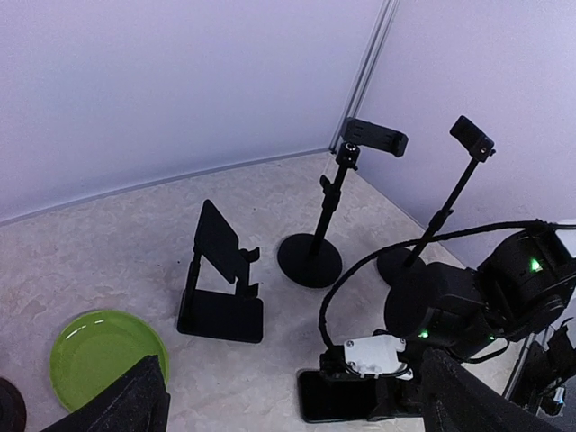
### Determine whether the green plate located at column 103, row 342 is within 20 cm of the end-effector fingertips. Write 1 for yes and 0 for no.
0

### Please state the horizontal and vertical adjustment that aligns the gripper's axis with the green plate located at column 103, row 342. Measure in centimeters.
The alignment correction needed for the green plate located at column 103, row 342 in the gripper frame is 23.0 cm left and 19.6 cm down.

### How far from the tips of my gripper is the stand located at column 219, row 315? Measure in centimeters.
The straight-line distance between the gripper tips and the stand located at column 219, row 315 is 33.8 cm.

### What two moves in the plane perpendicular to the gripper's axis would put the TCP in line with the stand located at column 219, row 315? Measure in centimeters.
Aligning the claw with the stand located at column 219, row 315 in gripper coordinates takes 9.4 cm left and 21.1 cm down.

